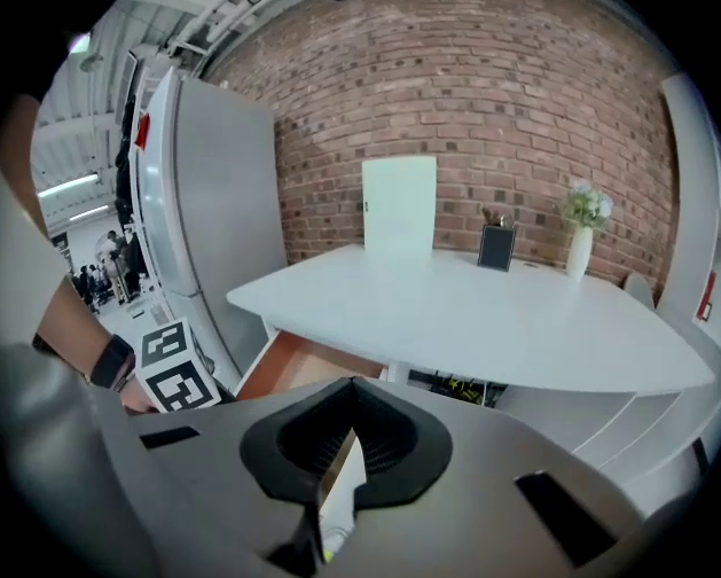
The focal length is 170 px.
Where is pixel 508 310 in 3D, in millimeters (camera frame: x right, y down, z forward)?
(232, 33, 223)

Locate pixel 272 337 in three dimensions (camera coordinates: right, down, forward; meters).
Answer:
(-0.223, 0.123, 0.404)

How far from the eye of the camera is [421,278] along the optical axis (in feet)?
1.161

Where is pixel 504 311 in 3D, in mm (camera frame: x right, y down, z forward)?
(223, 34, 222)

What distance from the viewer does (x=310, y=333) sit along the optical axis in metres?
0.214

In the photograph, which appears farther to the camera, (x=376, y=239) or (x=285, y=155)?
(x=285, y=155)

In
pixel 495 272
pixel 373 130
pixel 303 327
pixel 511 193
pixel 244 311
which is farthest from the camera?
pixel 244 311

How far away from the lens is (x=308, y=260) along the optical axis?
1.710 ft

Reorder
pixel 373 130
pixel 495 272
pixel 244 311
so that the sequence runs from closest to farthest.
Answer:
pixel 495 272 → pixel 373 130 → pixel 244 311

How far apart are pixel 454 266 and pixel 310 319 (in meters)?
0.394

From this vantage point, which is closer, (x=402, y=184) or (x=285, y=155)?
(x=402, y=184)

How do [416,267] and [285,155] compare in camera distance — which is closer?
[416,267]

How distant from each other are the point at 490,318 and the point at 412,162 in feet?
1.661

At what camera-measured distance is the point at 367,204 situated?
573 millimetres

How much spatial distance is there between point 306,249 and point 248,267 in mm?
327

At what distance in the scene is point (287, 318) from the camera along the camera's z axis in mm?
228

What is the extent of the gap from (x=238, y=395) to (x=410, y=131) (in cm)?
97.4

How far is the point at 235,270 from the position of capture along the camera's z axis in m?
0.618

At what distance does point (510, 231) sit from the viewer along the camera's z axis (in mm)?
346

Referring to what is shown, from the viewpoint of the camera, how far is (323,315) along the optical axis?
23.2 cm

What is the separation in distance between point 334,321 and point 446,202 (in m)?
0.624

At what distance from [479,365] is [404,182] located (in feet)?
1.799

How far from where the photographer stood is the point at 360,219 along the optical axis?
732 mm
